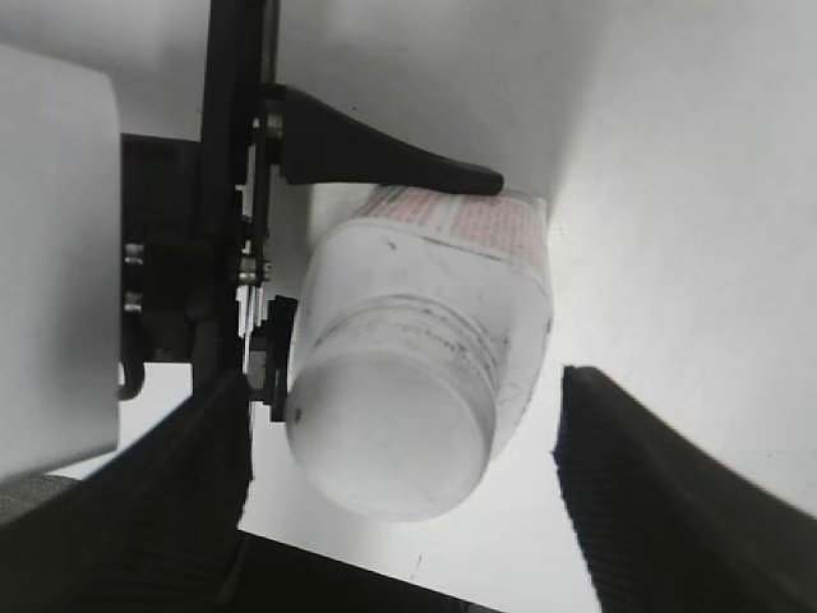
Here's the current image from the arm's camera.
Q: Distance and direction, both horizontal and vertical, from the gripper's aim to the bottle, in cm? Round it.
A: 0 right, 2 up
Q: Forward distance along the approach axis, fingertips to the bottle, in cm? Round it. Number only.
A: 1
